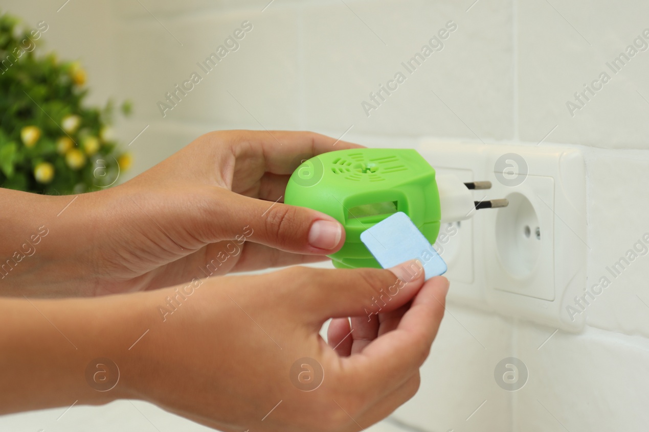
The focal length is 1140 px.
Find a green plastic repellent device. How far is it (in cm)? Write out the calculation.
Location: (367, 193)
Opposite edges: (286, 192), (461, 185)
Span in pixels = √((461 - 286)² + (192 - 185)²) = 175 px
Actual span ≈ 7.2 cm
Distance from the camera = focal length · actual span / span in pixels = 1140 · 7.2 / 175 = 46.9 cm
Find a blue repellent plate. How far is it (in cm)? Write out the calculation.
Location: (402, 245)
Opposite edges: (367, 229), (445, 266)
Span in pixels = √((445 - 367)² + (266 - 229)²) = 86 px
Actual span ≈ 3.4 cm
Distance from the camera = focal length · actual span / span in pixels = 1140 · 3.4 / 86 = 45.1 cm
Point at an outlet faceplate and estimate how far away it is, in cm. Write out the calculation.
Location: (518, 231)
Opposite edges: (498, 146), (542, 322)
Span in pixels = √((542 - 498)² + (322 - 146)²) = 181 px
Actual span ≈ 8.2 cm
Distance from the camera = focal length · actual span / span in pixels = 1140 · 8.2 / 181 = 51.6 cm
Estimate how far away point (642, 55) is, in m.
0.45
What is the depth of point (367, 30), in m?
0.59
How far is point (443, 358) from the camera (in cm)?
58.0
